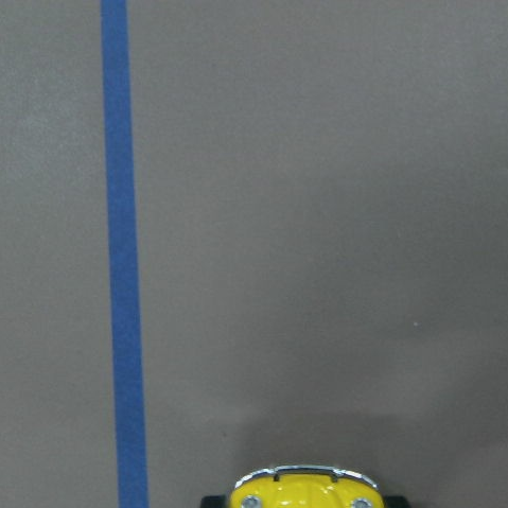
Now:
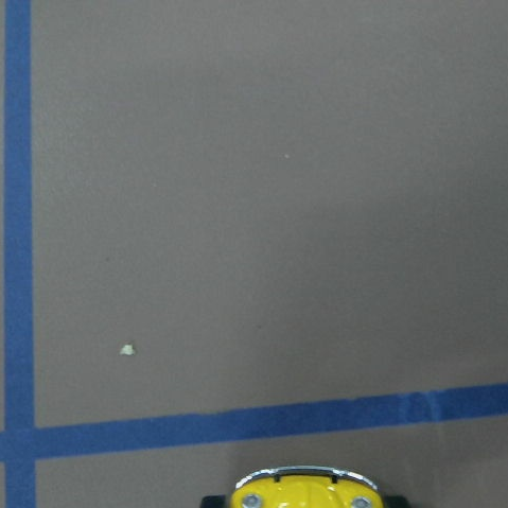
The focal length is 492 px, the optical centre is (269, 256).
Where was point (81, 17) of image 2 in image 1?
[186, 154]
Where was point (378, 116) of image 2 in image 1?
out of view
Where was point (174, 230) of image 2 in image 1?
[293, 401]
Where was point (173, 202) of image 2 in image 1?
[291, 369]
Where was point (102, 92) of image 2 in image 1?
[212, 242]
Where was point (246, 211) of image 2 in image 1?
[371, 382]
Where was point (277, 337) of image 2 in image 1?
out of view
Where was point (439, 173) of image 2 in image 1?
out of view
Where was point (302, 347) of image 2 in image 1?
out of view
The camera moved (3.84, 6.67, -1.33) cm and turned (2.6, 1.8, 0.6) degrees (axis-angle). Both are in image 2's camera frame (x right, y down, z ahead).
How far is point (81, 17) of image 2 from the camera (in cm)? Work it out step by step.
Same point in image 1: (186, 154)
Lens distortion: small
Corrected for the turn = (186, 154) rotated by (-2.6, -1.8, -0.6) degrees = (170, 178)
Disparity in y = 178 - 17 = 161 px
Pixels from centre = 178 - 256 = -78 px
Depth = (focal length × move down - pixels from centre × move ahead) / disparity = (492 × 6.67 - (-78) × (-1.33)) / 161 = (3281.64 - 103.74) / 161 = 3177.9 / 161 = 19.7 cm
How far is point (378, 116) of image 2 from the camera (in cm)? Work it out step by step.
Same point in image 1: out of view, so can't triangulate
Estimated depth ≈ 18.5 cm
